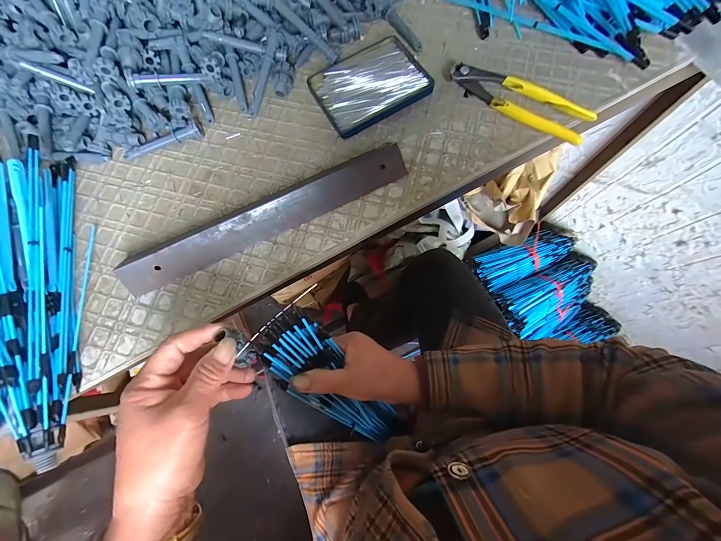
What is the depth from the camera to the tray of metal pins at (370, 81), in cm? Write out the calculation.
Edge pixels: (323, 112), (418, 61)
Physical size across the line of sight: about 13.0 cm
Apparent size = sqrt((418 - 323)^2 + (112 - 61)^2) = 108 px
Focal length: about 320 px
Distance from the camera = focal length * physical size / apparent size = 320 * 13.0 / 108 = 38.5 cm
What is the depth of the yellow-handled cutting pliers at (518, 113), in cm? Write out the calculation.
Edge pixels: (450, 76), (582, 138)
Physical size across the line of sight: about 16.8 cm
Apparent size = sqrt((582 - 450)^2 + (138 - 76)^2) = 146 px
Distance from the camera = focal length * physical size / apparent size = 320 * 16.8 / 146 = 36.8 cm
